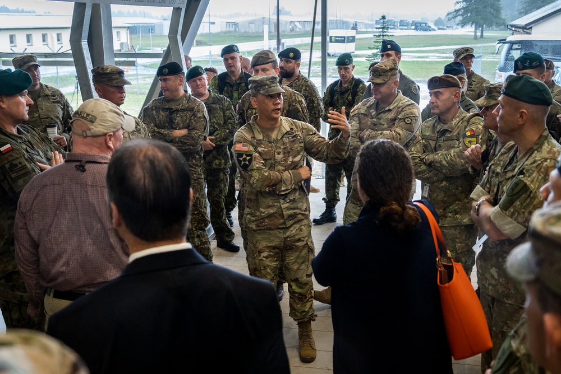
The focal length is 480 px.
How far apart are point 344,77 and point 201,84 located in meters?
1.77

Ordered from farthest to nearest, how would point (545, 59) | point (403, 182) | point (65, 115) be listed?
point (545, 59), point (65, 115), point (403, 182)

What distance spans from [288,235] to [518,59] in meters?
3.09

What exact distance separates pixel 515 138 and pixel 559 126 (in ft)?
5.35

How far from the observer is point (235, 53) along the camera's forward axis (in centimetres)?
603

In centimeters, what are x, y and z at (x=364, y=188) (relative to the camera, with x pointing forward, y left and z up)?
(187, -32, -1)

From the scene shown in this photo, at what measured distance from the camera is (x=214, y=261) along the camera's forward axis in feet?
15.8

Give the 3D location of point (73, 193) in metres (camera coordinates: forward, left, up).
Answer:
(2.01, 0.86, -0.03)

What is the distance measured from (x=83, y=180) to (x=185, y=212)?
91cm

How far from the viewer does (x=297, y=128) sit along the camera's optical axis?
3354 mm

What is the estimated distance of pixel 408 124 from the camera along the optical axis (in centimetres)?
388

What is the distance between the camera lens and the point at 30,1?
432 cm

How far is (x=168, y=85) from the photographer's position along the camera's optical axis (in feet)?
14.7

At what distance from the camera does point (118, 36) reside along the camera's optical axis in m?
5.86

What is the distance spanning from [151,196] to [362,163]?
920 millimetres

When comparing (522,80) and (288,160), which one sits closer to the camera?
(522,80)

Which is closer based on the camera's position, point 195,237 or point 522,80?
point 522,80

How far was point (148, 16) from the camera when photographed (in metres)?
6.45

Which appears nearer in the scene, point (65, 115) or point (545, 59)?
point (65, 115)

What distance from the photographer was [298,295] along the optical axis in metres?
3.35

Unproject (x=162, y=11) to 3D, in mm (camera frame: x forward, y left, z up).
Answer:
(6254, 1519, 2273)

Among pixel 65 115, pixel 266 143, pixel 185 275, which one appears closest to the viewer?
pixel 185 275

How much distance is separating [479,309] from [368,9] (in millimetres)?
7445
